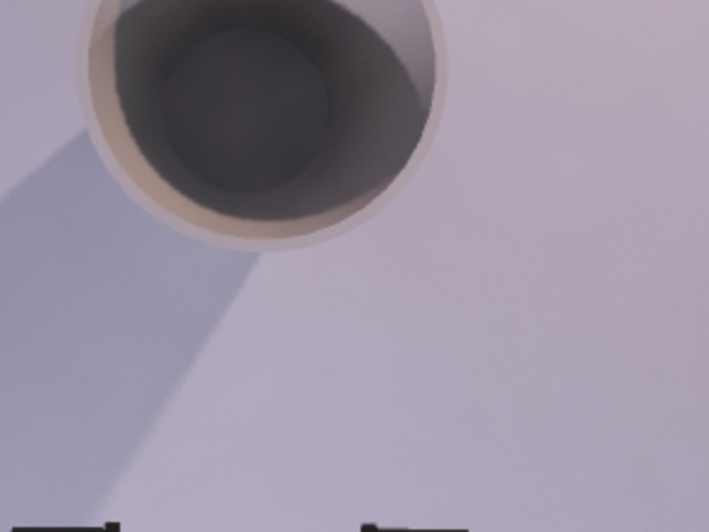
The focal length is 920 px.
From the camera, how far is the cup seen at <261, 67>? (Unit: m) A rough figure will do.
About 0.31 m.
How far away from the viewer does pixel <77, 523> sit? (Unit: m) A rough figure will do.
Maybe 0.31 m.
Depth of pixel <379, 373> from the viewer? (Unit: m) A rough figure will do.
0.32 m or so.
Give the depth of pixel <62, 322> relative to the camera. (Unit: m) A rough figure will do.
Depth: 0.30 m.
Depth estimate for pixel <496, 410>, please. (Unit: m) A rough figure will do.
About 0.33 m.
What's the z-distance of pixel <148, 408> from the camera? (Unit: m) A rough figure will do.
Somewhere near 0.31 m.
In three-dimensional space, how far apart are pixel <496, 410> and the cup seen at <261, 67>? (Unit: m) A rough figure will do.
roughly 0.14 m
